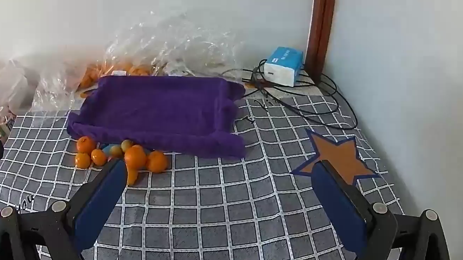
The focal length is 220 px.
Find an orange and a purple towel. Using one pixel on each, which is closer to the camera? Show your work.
Orange: pixel (157, 162), depth ≈ 35.6 cm
Purple towel: pixel (186, 115), depth ≈ 48.5 cm
Depths: 35.6 < 48.5
Answer: orange
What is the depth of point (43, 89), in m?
0.485
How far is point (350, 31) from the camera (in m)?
0.520
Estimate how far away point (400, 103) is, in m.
0.356
